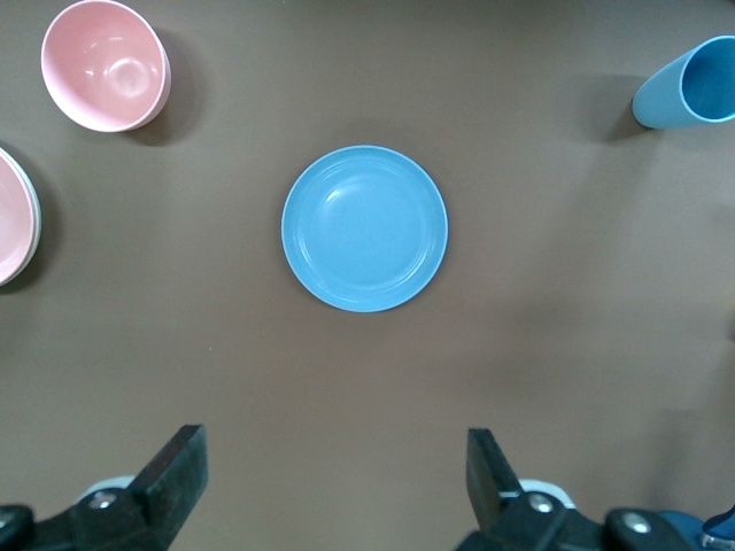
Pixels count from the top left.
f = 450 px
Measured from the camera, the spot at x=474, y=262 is 56 centimeters away.
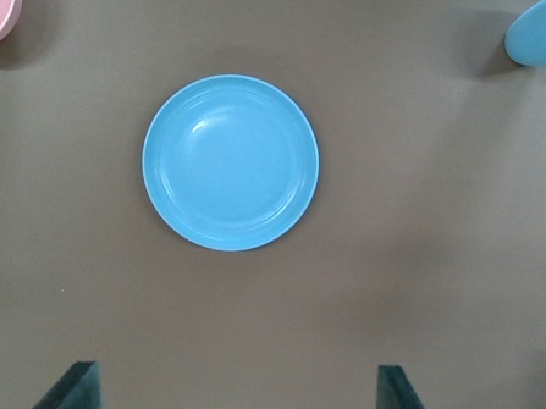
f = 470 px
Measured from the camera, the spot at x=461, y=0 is 54 centimeters away.
